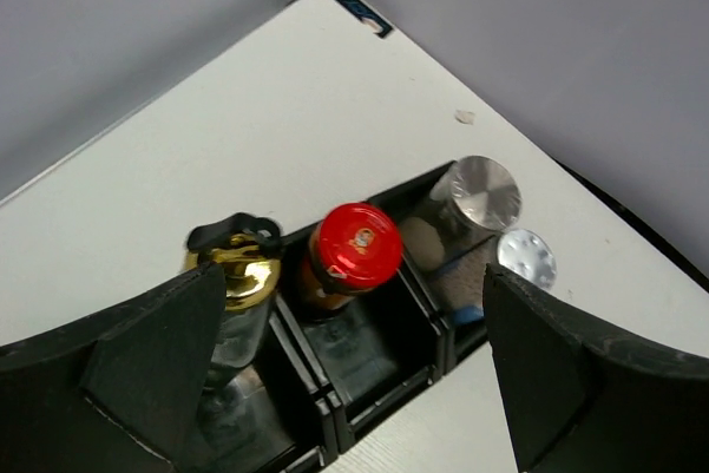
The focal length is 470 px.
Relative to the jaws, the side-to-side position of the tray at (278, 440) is seven centimetres left.
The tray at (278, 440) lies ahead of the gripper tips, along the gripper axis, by two centimetres.
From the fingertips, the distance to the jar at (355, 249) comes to nineteen centimetres.
